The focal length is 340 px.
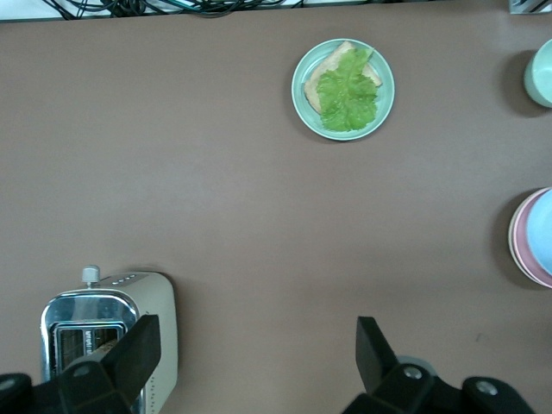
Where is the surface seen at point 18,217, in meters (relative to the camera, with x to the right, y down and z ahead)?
(-0.529, 0.014, 0.673)

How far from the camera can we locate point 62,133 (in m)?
0.674

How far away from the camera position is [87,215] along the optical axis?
0.672 m

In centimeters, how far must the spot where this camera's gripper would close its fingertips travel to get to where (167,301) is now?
50.5

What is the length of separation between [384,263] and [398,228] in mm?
76

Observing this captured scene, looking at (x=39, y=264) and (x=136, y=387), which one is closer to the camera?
(x=136, y=387)

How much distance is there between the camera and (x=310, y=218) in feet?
2.191

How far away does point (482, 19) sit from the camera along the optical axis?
26.39 inches

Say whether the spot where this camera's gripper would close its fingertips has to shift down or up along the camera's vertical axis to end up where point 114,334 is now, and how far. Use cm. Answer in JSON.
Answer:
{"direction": "down", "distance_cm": 12.8}

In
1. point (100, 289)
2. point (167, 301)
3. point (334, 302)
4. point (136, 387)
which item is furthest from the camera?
point (334, 302)

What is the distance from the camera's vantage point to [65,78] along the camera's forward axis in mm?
675

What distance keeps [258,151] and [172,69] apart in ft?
0.796

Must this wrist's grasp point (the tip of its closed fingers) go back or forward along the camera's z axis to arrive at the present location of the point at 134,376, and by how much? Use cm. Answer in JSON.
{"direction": "back", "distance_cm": 3.8}

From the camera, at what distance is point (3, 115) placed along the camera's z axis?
2.215 ft

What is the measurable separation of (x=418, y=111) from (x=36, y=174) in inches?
30.87

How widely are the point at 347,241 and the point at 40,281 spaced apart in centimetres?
62.3

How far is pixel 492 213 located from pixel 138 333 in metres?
0.723

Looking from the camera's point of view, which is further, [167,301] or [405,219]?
[405,219]

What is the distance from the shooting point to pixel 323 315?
66.5 cm

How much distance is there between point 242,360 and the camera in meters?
0.666

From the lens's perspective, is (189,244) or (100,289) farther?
(189,244)

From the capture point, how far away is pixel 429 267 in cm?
66.5

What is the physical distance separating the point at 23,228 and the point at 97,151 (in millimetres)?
217

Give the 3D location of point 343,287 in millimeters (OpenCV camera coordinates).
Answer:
(129, 153, 665)

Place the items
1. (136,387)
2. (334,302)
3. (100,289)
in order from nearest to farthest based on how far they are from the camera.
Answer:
(136,387) < (100,289) < (334,302)

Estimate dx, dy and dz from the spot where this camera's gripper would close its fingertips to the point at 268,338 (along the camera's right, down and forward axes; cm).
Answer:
(-1.0, 19.3, 50.2)

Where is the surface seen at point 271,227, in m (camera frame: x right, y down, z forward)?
(-0.015, 0.033, 0.668)
